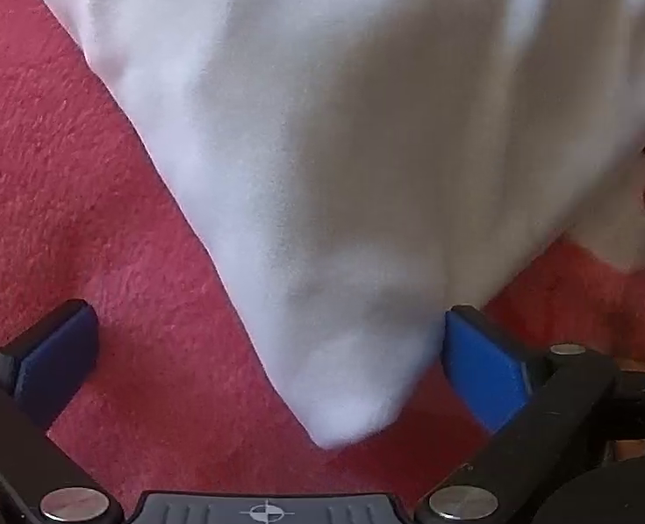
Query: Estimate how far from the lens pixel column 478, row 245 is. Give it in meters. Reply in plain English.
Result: Relative to the camera, pixel column 478, row 245 sits at a depth of 0.170 m.
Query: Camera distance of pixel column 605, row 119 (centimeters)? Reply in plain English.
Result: The camera sees pixel column 605, row 119 at a depth of 20.6 cm.
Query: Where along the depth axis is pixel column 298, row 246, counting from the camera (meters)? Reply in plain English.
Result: Relative to the camera, pixel column 298, row 246 sits at a depth of 0.138 m.
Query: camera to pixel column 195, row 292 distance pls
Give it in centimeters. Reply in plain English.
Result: Measured from the camera, pixel column 195, row 292 is 16.2 cm away.
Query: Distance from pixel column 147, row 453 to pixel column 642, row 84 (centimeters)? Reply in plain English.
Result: Going straight from pixel column 642, row 84 to pixel column 147, row 453 covers 20.4 cm.
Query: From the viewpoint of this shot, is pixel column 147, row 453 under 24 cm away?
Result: yep
